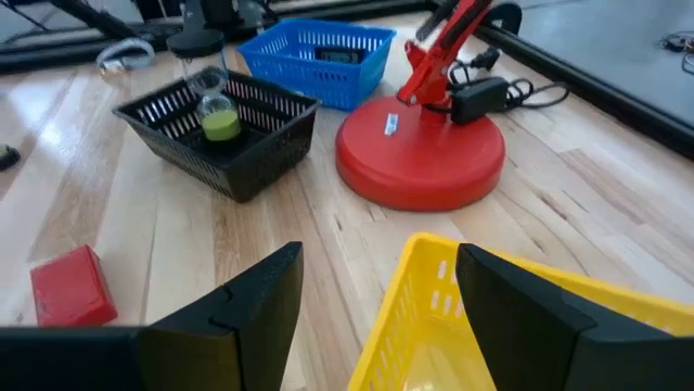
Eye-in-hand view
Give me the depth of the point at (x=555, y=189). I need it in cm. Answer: 28.8 centimetres
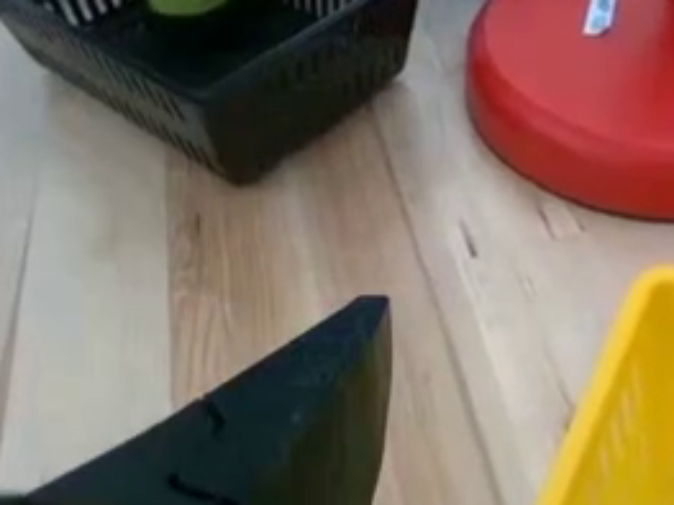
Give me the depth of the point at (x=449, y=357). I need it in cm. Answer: 23.9 centimetres
